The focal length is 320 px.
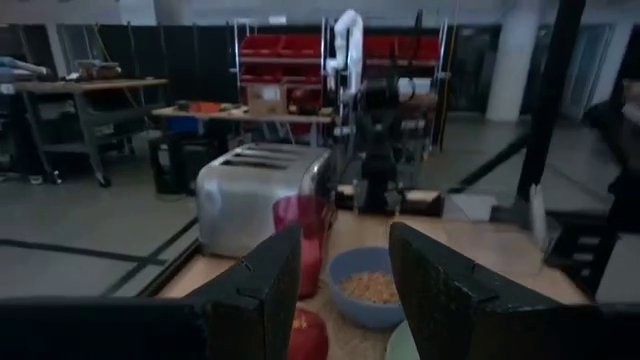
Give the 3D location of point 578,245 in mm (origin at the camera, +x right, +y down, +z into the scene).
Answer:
(641, 156, 800)

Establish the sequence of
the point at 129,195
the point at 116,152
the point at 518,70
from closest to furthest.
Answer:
the point at 129,195 → the point at 116,152 → the point at 518,70

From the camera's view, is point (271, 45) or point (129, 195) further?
point (271, 45)

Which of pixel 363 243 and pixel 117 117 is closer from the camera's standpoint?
pixel 363 243

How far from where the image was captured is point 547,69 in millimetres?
699

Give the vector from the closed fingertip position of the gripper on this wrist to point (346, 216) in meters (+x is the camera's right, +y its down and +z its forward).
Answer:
(0.054, 0.068, 0.738)

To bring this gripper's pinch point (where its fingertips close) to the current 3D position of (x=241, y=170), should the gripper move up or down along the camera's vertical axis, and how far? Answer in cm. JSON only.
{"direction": "up", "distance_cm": 4.3}

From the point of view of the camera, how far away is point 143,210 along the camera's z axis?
2901 millimetres

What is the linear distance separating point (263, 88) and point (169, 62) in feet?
8.633

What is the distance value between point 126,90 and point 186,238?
239.6 centimetres

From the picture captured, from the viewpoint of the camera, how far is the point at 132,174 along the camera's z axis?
12.358 ft

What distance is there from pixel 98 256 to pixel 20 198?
64.35 inches

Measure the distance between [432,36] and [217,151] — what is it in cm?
346.3

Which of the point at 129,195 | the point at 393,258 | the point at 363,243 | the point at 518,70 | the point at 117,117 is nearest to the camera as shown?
the point at 393,258

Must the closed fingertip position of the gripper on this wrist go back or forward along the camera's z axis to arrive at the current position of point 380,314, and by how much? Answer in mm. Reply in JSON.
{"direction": "forward", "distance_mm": 321}

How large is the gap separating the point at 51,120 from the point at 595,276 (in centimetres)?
449.1

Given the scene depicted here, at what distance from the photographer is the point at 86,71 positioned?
11.937 feet

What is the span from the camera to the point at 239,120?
3198 millimetres

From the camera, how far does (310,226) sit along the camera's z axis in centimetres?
50.3

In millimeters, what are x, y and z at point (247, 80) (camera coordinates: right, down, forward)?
(-1101, -1515, 4779)

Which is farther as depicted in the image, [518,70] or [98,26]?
[518,70]

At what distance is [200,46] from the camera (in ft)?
15.512

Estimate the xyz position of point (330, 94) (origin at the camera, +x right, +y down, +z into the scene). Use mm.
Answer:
(78, -810, 2967)

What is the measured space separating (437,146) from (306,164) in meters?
4.703

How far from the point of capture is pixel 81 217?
272.9 cm

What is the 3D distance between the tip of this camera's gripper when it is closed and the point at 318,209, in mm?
425

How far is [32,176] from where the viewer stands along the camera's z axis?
11.167ft
